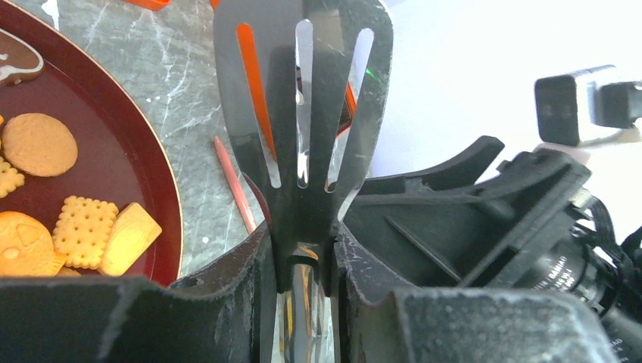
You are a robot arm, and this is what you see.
Current distance from fingertips to the dark red plate at pixel (121, 174)? A rough figure will do.
20 cm
